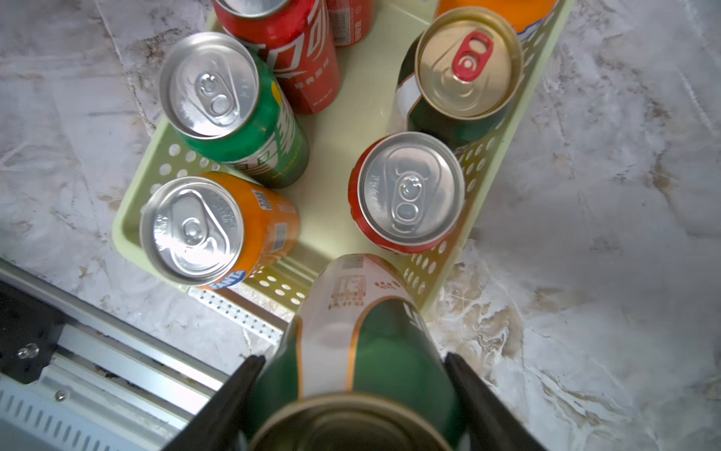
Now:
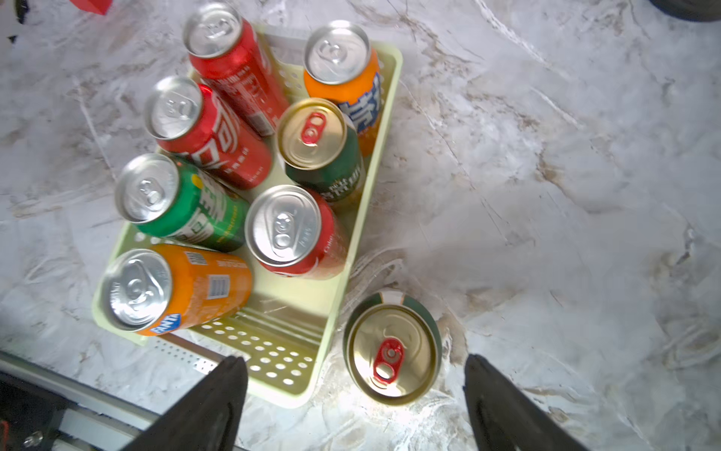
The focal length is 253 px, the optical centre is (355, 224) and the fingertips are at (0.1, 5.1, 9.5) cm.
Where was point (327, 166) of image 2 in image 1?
[479, 120]
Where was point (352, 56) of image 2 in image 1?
out of view
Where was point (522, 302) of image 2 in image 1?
[589, 311]
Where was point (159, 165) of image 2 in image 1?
[228, 57]
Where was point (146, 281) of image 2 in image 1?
[205, 223]
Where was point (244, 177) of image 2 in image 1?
[307, 98]
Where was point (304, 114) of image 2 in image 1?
[462, 30]
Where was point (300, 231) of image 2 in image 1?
[431, 204]
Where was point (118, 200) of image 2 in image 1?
[163, 94]
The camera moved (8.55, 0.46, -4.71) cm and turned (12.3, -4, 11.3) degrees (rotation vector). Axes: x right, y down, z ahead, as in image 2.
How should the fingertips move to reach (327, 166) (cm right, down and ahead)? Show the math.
Match in image 1: (479, 120)
Lens distortion: small
With the camera's turn undone = (479, 120) rotated by (-12.3, 4, -11.3) degrees = (475, 154)
Parallax in x = 475 − 327 = 148 px
Pixels from centre = 475 − 355 = 120 px
Depth = (focal length × move right − pixels from centre × move ahead) ÷ parallax = (253 × 8.55 − 120 × (-4.71)) ÷ 148 = (2163.15 − (-565.2)) ÷ 148 = 2728.35 ÷ 148 = 18.4 cm
Right of the camera ≈ -2.0 cm
Down from the camera ≈ -3.9 cm
Offset = (right, down, depth) − fingertips = (-2.0, -3.9, 18.4) − (0.1, 5.1, 9.5) = (-2.1, -9.0, 8.9) cm
Is that point where the fingertips would close? no
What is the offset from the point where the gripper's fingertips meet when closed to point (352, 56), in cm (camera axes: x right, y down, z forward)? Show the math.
Match in image 1: out of view, so can't triangulate
Depth ≈ 19.7 cm
Right of the camera ≈ -0.2 cm
Down from the camera ≈ -12.2 cm
Offset = (right, down, depth) − fingertips = (-0.2, -12.2, 19.7) − (0.1, 5.1, 9.5) = (-0.3, -17.3, 10.2) cm
Is that point where the fingertips would close? no
